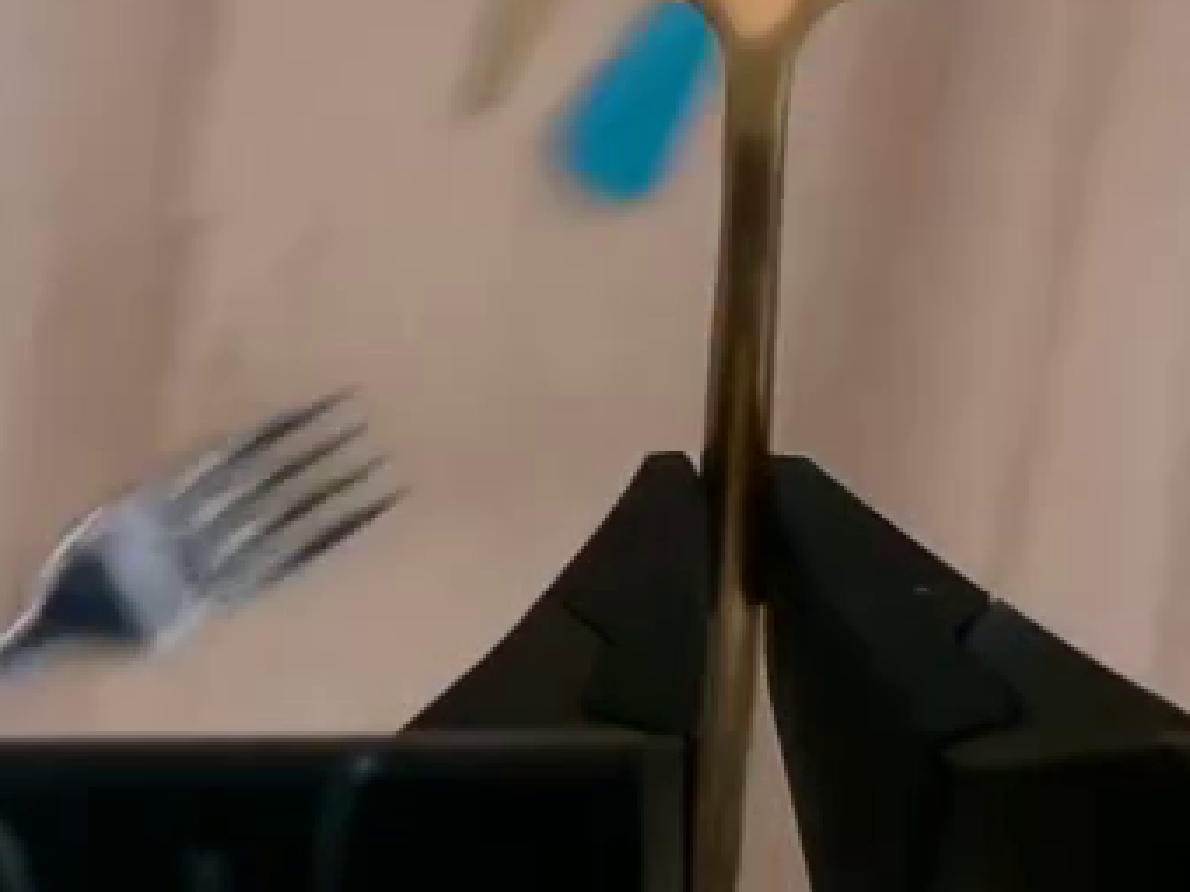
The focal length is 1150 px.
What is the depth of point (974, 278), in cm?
22.3
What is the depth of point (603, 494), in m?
0.210
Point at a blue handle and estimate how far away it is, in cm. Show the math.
Position in the image: (635, 106)
Edge pixels: (598, 71), (683, 127)
Apparent size = √((683 − 598)² + (127 − 71)²) = 102 px
Real size ≈ 1.9 cm
Distance from the camera = focal length × real size ÷ apparent size = 1150 × 1.9 ÷ 102 = 21.4 cm
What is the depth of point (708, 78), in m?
0.215
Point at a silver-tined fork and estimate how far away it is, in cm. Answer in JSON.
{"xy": [169, 557], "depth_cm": 19.7}
